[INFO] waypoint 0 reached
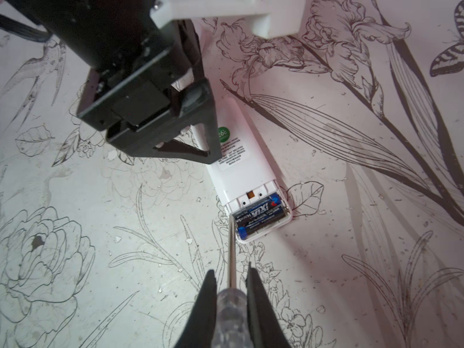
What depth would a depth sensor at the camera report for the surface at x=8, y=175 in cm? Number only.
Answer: 23.8
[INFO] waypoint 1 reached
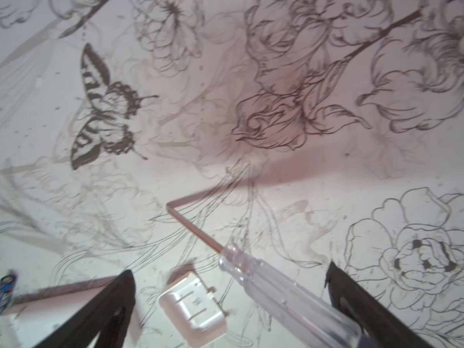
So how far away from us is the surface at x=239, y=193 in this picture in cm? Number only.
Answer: 15.2
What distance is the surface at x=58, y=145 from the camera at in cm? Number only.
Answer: 16.0
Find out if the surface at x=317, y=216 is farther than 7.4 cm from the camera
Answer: Yes
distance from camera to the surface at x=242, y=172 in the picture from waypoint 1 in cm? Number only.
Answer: 14.9
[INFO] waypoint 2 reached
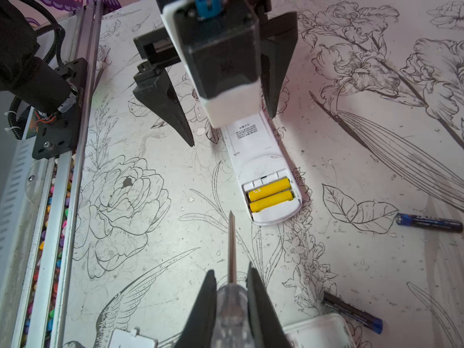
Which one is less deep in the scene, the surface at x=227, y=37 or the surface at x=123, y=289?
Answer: surface at x=227, y=37
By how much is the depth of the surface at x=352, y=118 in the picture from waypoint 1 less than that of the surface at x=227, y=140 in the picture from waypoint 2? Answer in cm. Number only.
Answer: 9.5
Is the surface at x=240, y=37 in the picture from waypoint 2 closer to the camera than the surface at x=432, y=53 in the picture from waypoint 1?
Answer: Yes
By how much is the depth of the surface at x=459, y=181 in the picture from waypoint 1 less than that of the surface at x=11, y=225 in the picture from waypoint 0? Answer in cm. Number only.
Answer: 8.4
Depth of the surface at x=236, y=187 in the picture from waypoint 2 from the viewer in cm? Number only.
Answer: 22.4
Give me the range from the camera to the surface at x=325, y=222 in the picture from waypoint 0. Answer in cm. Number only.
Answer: 17.3
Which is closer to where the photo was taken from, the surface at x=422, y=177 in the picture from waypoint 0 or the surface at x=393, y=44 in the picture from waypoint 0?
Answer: surface at x=422, y=177 in the picture from waypoint 0
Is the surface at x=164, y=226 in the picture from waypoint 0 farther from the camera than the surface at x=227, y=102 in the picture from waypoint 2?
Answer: Yes
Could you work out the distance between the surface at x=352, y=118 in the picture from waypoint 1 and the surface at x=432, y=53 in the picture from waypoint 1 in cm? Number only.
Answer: 5.8
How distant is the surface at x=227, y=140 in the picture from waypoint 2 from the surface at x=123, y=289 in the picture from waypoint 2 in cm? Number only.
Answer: 18.6
